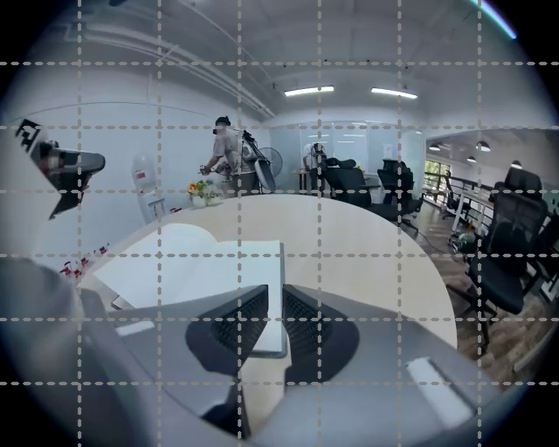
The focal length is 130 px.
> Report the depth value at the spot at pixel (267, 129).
It's roughly 13.3 feet from the lens.
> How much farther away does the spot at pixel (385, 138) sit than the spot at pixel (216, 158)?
I'd say 5.2 feet.
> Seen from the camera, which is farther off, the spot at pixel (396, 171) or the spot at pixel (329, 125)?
The spot at pixel (329, 125).
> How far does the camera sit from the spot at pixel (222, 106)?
Maybe 7.5 feet.
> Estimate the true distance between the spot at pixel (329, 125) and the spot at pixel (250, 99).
It comes to 8.1 feet.
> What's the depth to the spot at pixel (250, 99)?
Approximately 8.2 feet.
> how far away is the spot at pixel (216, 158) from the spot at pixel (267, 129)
Around 11.9 feet, point to point.
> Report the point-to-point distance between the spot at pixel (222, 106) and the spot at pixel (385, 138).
I get 15.3 feet.
